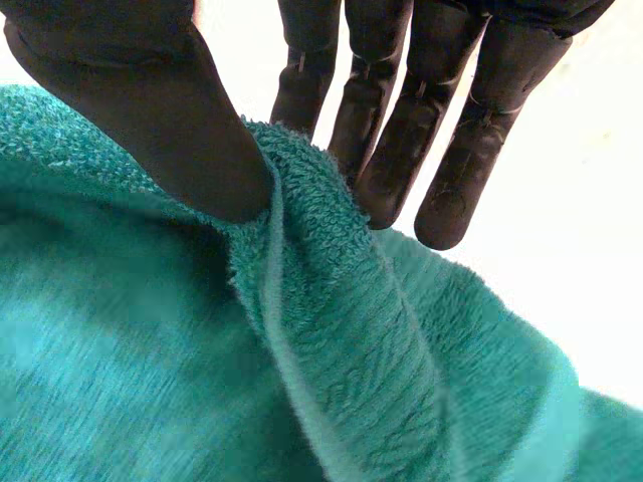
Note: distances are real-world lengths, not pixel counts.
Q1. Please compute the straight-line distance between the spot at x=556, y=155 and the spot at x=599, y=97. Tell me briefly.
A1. Around 3.2 inches, point to point.

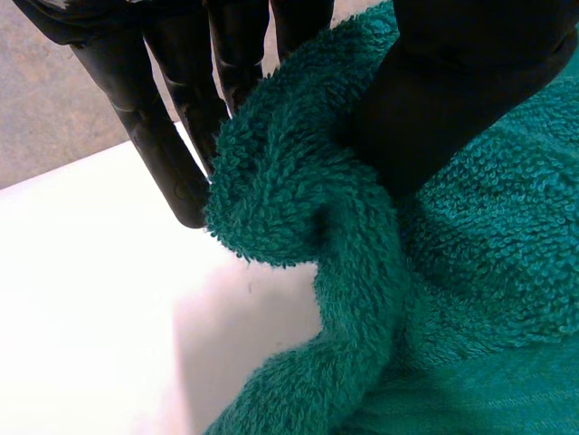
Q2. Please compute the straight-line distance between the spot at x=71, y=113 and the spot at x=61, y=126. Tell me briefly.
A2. Around 1.1 inches, point to point.

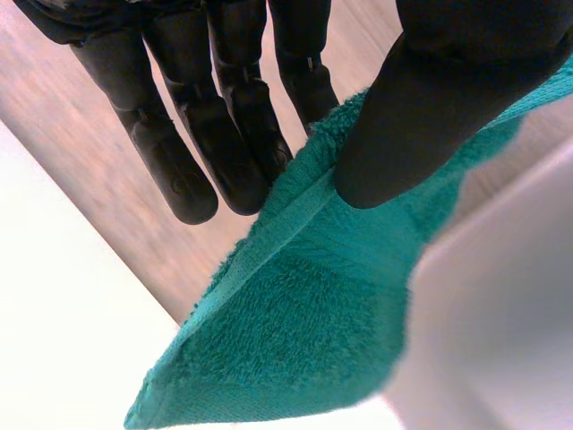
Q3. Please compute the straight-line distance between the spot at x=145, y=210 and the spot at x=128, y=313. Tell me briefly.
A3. Around 7.0 inches, point to point.

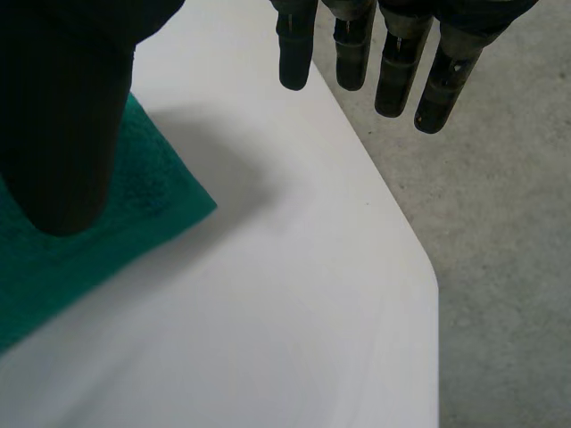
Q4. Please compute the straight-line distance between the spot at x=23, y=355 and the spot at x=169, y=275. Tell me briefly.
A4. Around 2.5 inches, point to point.

